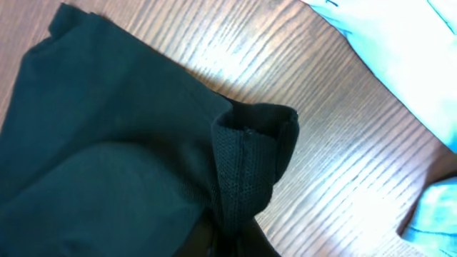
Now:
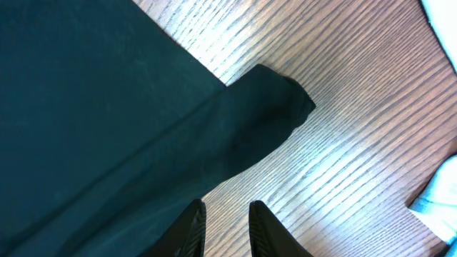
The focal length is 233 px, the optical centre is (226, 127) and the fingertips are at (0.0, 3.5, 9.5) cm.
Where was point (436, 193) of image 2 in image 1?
[423, 221]
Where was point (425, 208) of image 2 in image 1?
[415, 237]
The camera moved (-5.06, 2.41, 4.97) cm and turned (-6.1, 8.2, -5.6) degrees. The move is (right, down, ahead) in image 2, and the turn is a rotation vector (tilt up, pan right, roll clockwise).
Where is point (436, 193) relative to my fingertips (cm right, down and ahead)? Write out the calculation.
In image 1: (423, 221)
Lens distortion: small
Without the rotation = (423, 221) rotated by (6.1, -8.2, 5.6) degrees = (359, 200)
Shift in x = 359 - 436 = -77 px
Pixels from centre = 359 - 226 = 133 px
Depth = (focal length × move right - pixels from centre × move ahead) / shift = (233 × (-5.06) - 133 × 4.97) / (-77) = (-1178.98 - 661.01) / (-77) = -1839.99 / (-77) = 23.9 cm
Right of the camera ≈ 21.9 cm
Down from the camera ≈ 6.9 cm
Offset = (right, down, depth) - fingertips = (21.9, 6.9, 23.9) - (0.0, 3.5, 9.5) = (21.9, 3.4, 14.4) cm
Between the fingers? no
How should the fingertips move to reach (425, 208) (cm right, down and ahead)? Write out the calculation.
In image 1: (415, 237)
Lens distortion: small
Without the rotation = (415, 237) rotated by (6.1, -8.2, 5.6) degrees = (350, 214)
Shift in x = 350 - 425 = -75 px
Pixels from centre = 350 - 226 = 124 px
Depth = (focal length × move right - pixels from centre × move ahead) / shift = (233 × (-5.06) - 124 × 4.97) / (-75) = (-1178.98 - 616.28) / (-75) = -1795.26 / (-75) = 23.9 cm
Right of the camera ≈ 20.8 cm
Down from the camera ≈ 8.5 cm
Offset = (right, down, depth) - fingertips = (20.8, 8.5, 23.9) - (0.0, 3.5, 9.5) = (20.8, 5.0, 14.4) cm
Between the fingers? no
